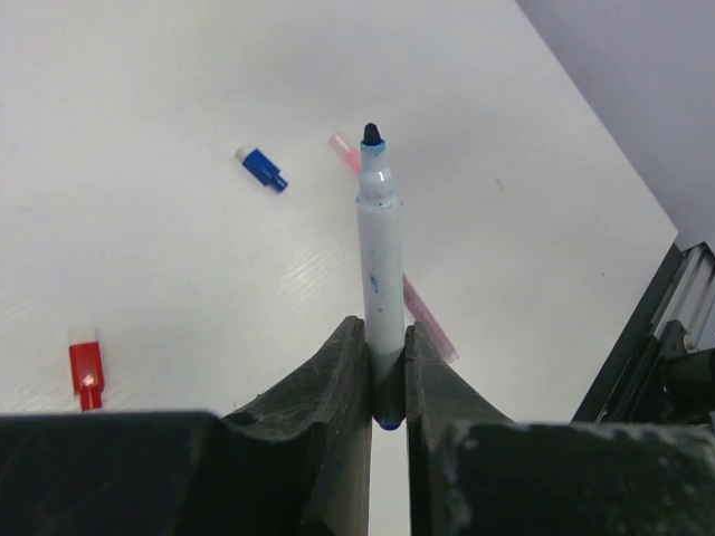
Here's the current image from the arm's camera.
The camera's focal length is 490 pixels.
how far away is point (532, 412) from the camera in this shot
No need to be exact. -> 40 cm.
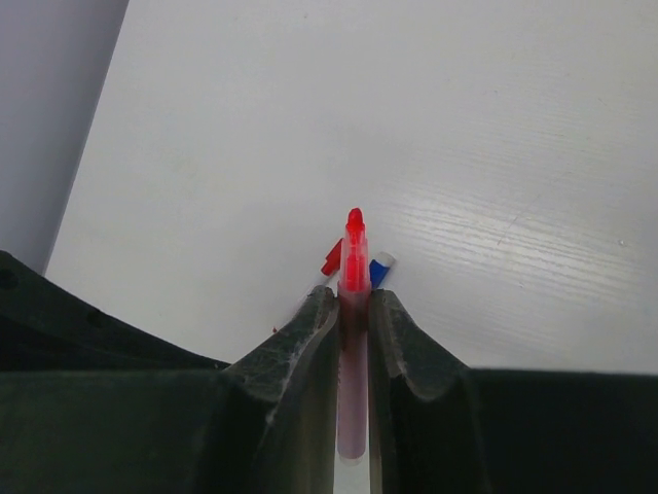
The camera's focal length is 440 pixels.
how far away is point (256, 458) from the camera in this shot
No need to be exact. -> 5 cm.
